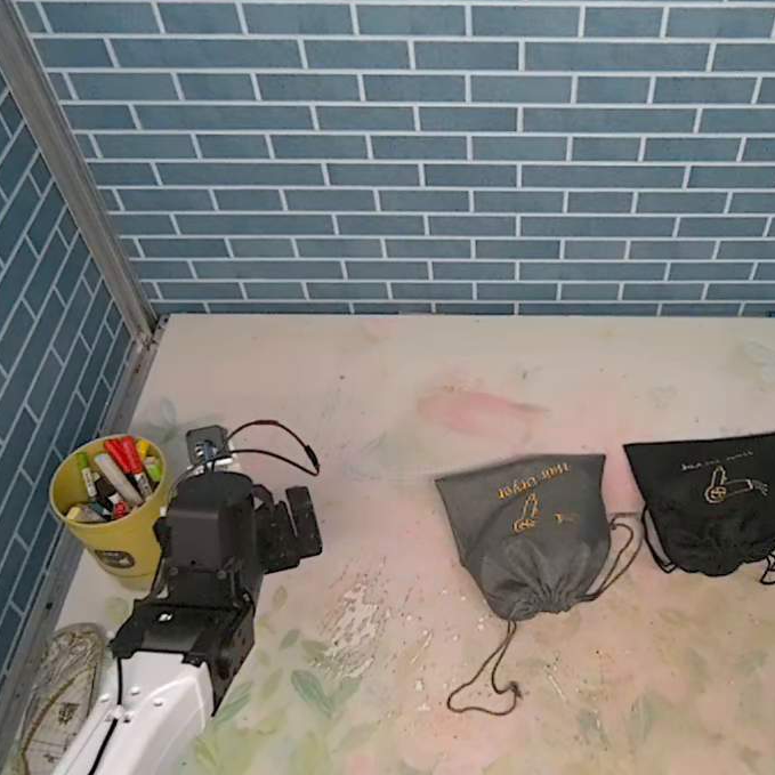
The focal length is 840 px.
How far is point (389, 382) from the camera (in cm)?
116.4
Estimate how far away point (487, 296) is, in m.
1.246
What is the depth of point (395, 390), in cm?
116.2
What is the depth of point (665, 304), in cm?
126.8
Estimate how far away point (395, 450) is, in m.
1.086
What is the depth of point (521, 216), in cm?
113.4
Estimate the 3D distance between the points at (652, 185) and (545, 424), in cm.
34.2
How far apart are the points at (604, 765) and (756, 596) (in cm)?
26.4
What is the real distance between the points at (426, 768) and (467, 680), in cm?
9.8
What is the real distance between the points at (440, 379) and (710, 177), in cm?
44.8
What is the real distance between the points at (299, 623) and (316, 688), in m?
0.078
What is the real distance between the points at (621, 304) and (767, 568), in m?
0.478
